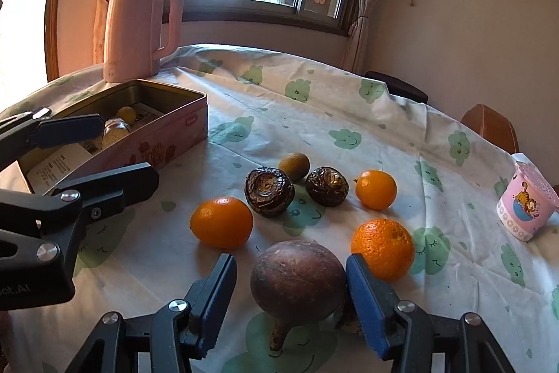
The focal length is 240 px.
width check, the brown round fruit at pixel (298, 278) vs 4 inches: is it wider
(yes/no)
no
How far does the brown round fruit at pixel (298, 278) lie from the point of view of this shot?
3.9 inches
